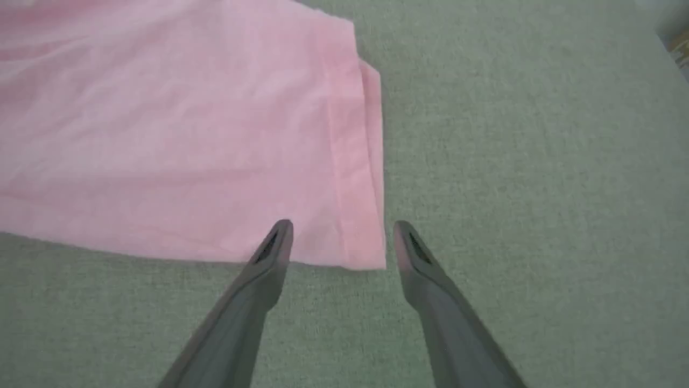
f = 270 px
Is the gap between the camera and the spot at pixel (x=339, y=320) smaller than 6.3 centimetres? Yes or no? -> no
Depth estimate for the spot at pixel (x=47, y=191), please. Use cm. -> about 11.7 centimetres
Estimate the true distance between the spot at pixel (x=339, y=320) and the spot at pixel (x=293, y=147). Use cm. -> about 8.2 centimetres
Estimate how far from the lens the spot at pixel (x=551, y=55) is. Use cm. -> about 17.0 centimetres
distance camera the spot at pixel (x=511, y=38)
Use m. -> about 0.171 metres
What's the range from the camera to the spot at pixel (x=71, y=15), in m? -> about 0.136 metres
